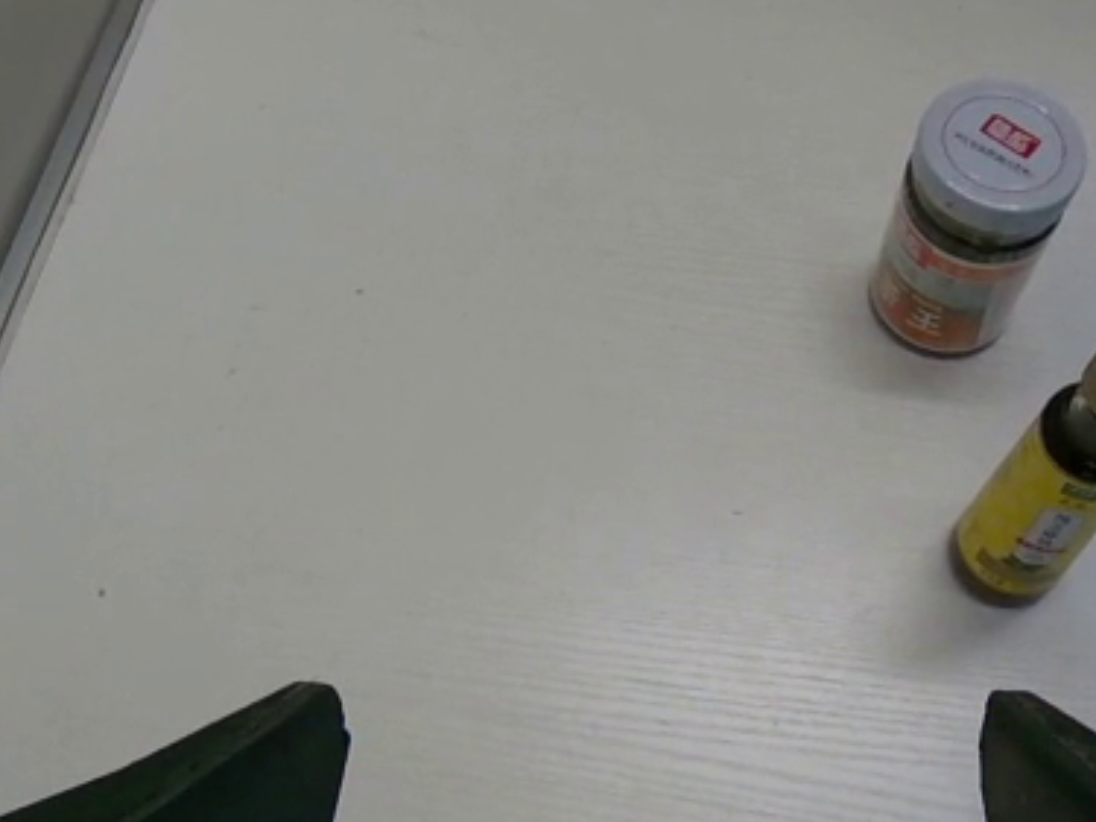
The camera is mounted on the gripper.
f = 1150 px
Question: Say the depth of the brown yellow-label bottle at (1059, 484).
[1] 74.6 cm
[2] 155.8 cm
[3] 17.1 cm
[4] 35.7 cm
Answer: [4]

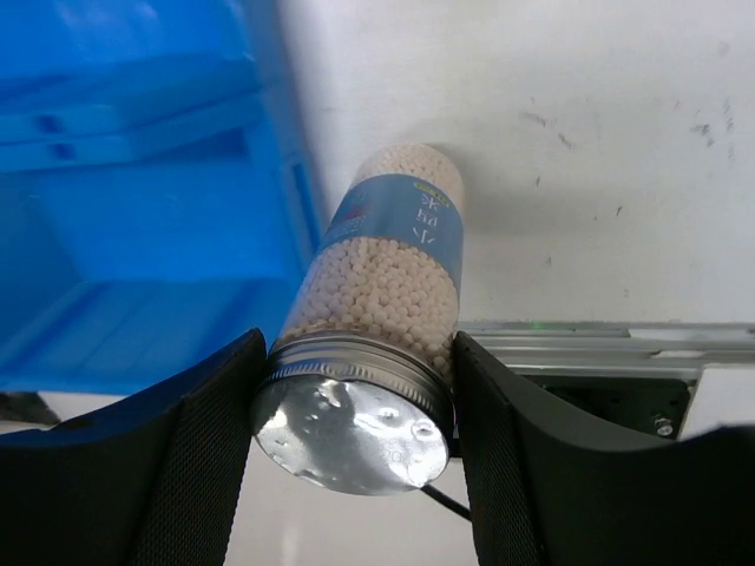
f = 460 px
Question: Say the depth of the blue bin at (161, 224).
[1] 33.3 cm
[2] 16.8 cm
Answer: [1]

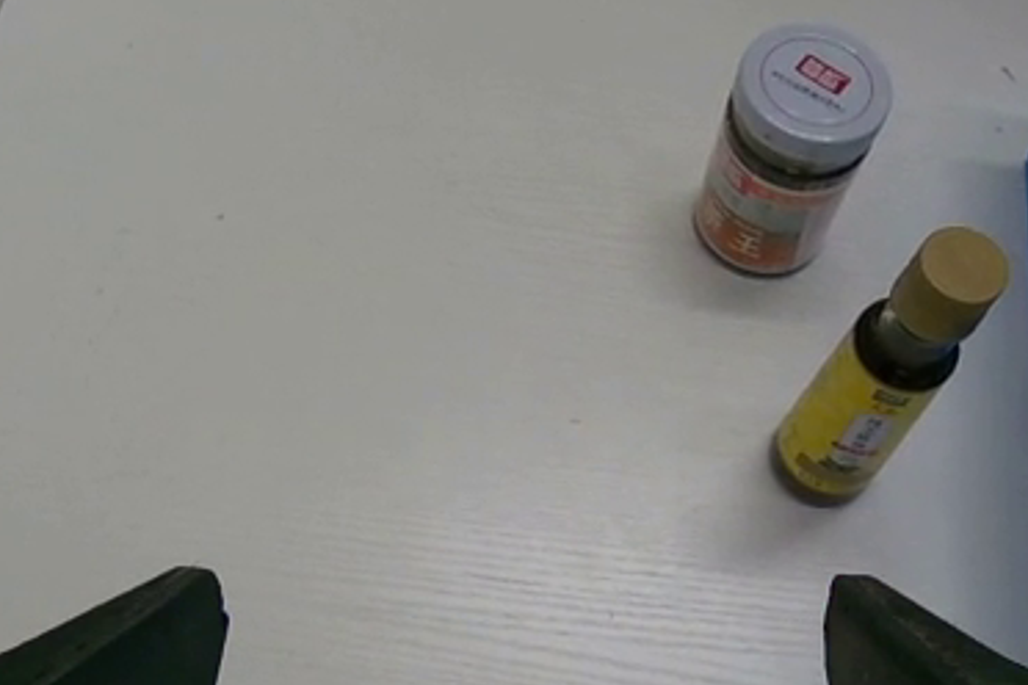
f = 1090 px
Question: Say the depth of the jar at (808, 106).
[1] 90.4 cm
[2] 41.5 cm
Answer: [2]

